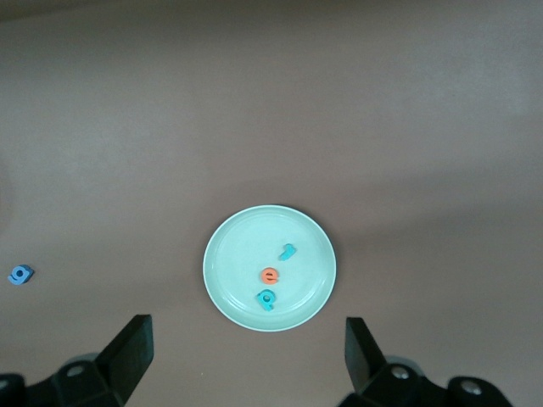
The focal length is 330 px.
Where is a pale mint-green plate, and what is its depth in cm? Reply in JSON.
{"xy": [248, 243], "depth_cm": 50.2}
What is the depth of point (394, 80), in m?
0.468
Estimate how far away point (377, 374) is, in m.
0.106
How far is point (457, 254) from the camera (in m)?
0.508
